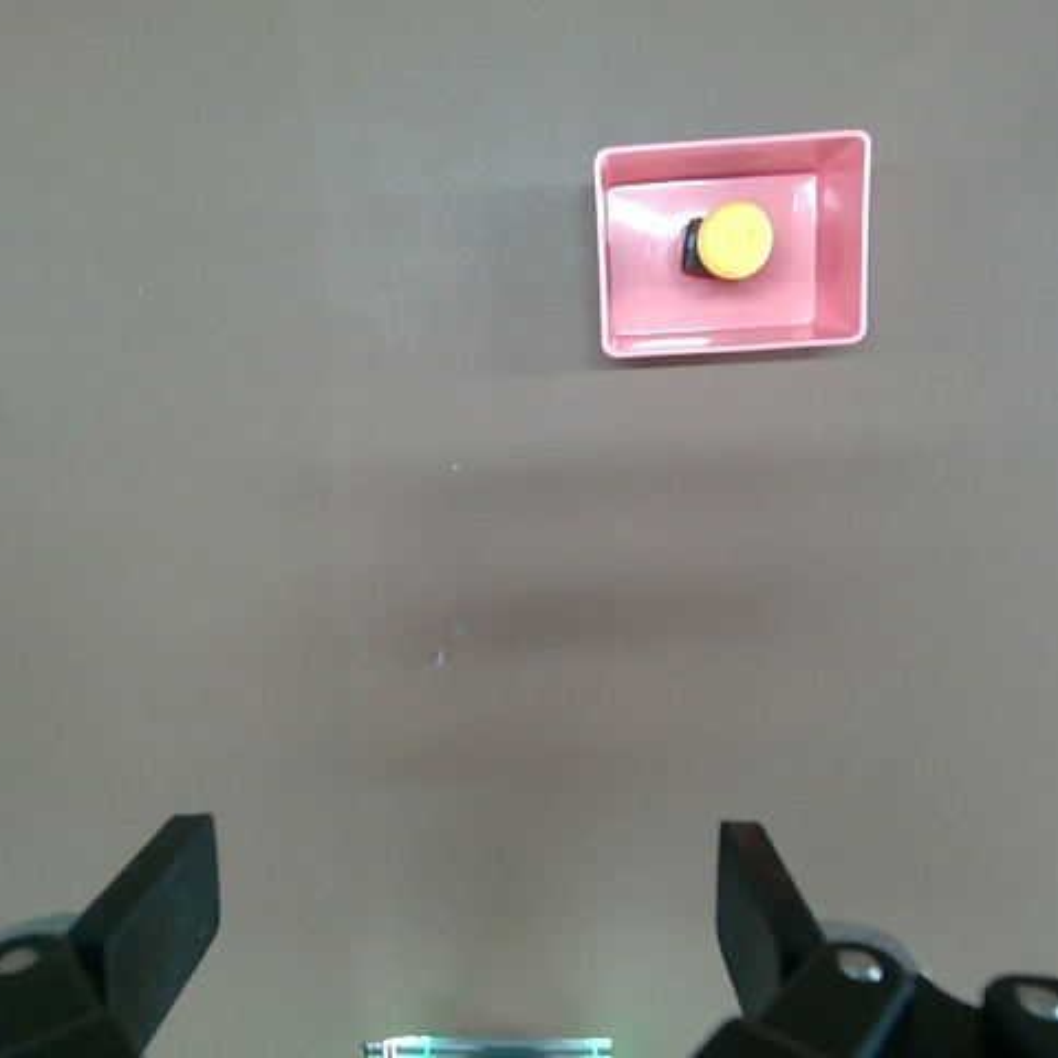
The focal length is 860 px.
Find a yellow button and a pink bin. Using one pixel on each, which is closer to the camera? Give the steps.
Yellow button: at (735, 236), depth ≈ 44.2 cm
Pink bin: at (807, 177), depth ≈ 50.8 cm
Comparison: 44.2 < 50.8
Closer to the camera: yellow button
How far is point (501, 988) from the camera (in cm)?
64.9
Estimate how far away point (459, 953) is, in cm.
64.3
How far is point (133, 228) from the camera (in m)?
0.53
